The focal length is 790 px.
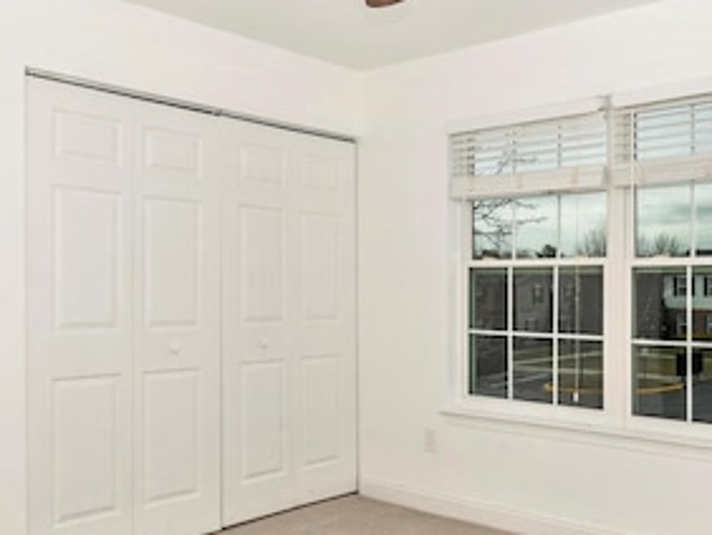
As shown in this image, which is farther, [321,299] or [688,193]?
[321,299]

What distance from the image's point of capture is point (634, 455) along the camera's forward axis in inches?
138

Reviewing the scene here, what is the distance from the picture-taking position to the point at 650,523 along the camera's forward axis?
11.2 feet

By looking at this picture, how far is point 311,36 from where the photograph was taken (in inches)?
165

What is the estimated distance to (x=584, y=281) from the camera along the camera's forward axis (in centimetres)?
388

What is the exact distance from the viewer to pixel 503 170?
4.20m

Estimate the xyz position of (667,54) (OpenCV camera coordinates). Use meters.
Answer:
(1.40, -0.95, 3.48)

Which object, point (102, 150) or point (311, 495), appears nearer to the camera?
point (102, 150)

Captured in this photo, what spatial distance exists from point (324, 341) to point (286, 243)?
618 millimetres

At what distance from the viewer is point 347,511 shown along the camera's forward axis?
4.37m

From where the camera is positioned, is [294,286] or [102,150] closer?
[102,150]

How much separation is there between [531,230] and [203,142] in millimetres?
1732

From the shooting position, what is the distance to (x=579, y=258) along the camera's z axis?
154 inches

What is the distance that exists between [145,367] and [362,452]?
5.02 feet

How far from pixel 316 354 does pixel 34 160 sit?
1803mm

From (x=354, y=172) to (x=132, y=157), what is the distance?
145 centimetres

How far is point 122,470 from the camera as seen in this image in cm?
373

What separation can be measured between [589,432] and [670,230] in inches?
40.6

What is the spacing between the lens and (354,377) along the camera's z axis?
4.79 meters

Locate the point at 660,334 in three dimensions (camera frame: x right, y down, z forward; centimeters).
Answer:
(143, 32, 356)

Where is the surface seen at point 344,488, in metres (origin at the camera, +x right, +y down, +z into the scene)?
(-0.06, 1.33, 4.68)
